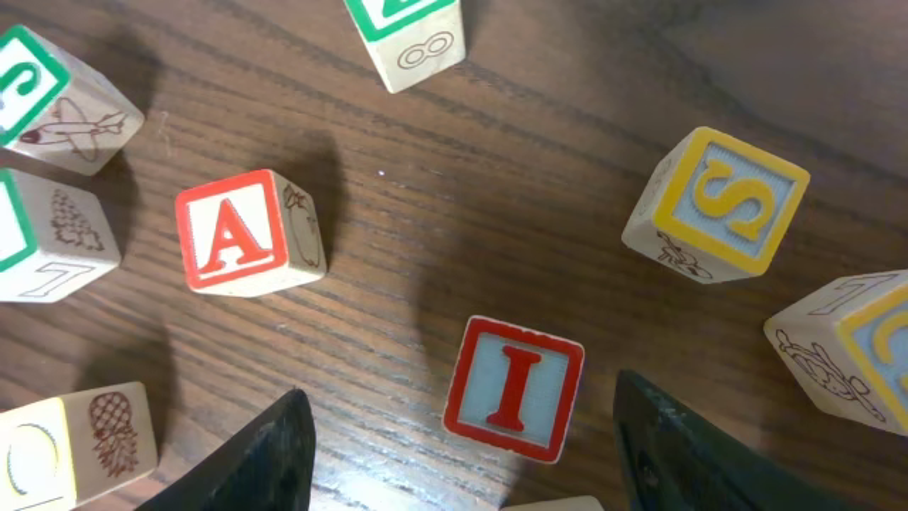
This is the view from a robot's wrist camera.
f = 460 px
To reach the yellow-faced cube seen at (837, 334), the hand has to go right.
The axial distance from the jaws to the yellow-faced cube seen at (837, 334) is 0.018m.
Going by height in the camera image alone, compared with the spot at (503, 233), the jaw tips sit lower.
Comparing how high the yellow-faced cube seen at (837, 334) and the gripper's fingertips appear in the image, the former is higher.
